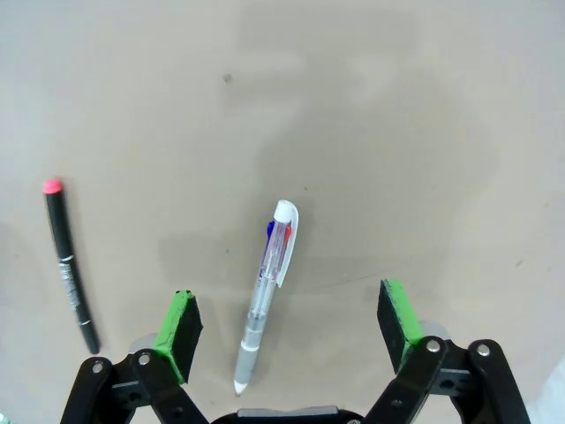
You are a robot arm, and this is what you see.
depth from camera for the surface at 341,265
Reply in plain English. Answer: Seen from the camera, the surface at 341,265 lies at a depth of 161 mm.
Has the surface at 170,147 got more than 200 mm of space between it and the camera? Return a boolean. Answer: false
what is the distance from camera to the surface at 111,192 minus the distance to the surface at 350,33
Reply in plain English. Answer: Depth-wise, the surface at 111,192 exceeds the surface at 350,33 by 33 mm.
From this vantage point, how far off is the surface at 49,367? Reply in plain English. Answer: The surface at 49,367 appears at a camera distance of 225 mm.
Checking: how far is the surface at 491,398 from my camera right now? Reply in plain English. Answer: The surface at 491,398 sits 65 mm from the camera.
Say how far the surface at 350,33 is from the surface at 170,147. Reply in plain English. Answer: Measured point to point, the surface at 350,33 and the surface at 170,147 are 96 mm apart.
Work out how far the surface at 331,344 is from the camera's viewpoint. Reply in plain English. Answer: By my estimate, the surface at 331,344 is 183 mm from the camera.
